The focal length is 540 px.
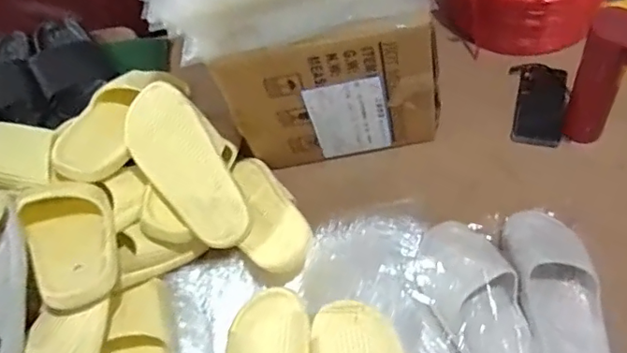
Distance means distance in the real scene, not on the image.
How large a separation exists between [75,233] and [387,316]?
1.275 ft

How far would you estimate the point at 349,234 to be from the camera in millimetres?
750

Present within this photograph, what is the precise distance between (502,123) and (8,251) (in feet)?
2.15

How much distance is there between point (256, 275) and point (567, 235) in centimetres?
41.8

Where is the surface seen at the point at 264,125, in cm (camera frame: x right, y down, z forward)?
(-6.2, -7.1, 78.0)

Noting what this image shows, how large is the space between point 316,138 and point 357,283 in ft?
0.74

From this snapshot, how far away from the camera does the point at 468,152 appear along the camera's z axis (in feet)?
2.67

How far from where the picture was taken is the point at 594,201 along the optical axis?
701mm

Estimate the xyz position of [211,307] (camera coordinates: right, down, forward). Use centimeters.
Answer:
(-12.5, 17.0, 73.7)

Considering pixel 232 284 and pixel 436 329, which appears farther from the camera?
pixel 232 284

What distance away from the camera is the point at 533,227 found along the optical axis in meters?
0.67

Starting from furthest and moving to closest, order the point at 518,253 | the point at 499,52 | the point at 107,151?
the point at 499,52 > the point at 107,151 > the point at 518,253

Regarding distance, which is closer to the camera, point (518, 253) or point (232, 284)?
point (518, 253)

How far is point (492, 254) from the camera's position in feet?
2.17

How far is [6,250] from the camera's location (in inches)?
25.49

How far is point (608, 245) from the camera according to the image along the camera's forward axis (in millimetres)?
667

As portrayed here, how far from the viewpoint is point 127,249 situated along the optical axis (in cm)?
77.8

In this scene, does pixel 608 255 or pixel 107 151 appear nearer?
pixel 608 255

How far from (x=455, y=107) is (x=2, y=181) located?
62.7 cm

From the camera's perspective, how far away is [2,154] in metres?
0.78

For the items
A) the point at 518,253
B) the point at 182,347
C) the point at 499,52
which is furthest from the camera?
the point at 499,52

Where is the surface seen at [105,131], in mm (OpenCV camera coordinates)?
(-271, -60, 805)

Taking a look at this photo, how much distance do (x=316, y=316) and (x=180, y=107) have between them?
32.2cm
